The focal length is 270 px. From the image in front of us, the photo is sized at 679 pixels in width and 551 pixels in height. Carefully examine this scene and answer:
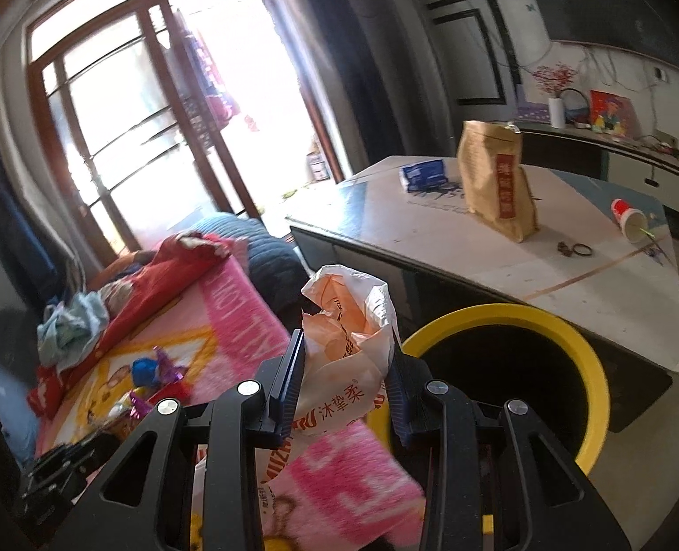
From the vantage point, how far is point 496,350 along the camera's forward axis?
319mm

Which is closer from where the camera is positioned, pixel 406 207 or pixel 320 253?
pixel 406 207

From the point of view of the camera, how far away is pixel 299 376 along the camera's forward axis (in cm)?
9.6

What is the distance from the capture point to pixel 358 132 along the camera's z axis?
1.64m

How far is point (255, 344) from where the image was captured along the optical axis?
332 mm

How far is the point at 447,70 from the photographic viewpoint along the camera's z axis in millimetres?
1506

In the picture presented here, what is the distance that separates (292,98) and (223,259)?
7.539 ft

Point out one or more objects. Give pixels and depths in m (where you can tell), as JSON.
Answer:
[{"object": "yellow bin", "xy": [594, 368]}, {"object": "white bag", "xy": [343, 368], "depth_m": 0.100}]

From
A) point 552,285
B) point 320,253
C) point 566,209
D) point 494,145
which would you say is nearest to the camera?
point 552,285

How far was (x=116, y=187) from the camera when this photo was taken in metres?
1.14

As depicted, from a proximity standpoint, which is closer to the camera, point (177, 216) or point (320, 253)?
point (320, 253)

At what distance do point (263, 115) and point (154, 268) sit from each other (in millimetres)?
2113

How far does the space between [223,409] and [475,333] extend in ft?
1.08

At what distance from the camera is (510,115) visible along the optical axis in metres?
1.49

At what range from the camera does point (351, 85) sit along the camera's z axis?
146.1 centimetres

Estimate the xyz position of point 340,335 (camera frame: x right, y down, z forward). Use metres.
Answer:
(0.000, 0.024, 0.107)

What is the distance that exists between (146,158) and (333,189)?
118.0 centimetres

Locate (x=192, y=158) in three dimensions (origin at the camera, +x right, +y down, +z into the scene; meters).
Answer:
(-0.886, -0.707, 1.358)
